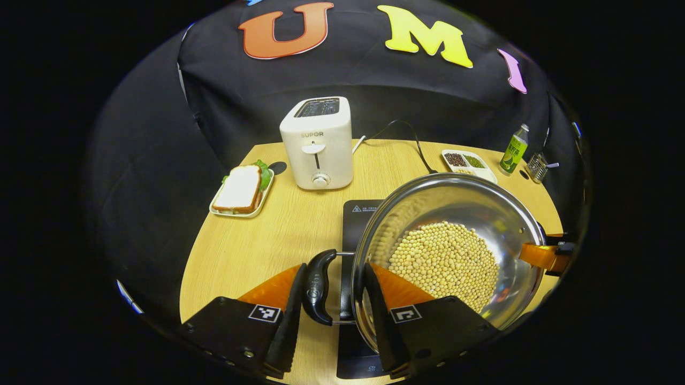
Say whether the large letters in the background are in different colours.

Yes, they are.

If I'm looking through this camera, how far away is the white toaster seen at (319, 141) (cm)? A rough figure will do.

25 centimetres

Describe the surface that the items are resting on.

A light wooden tabletop

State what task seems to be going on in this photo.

The gripper seems to be handling a metal pot of beans by its handle.

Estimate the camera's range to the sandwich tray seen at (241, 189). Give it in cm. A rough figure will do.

30 centimetres

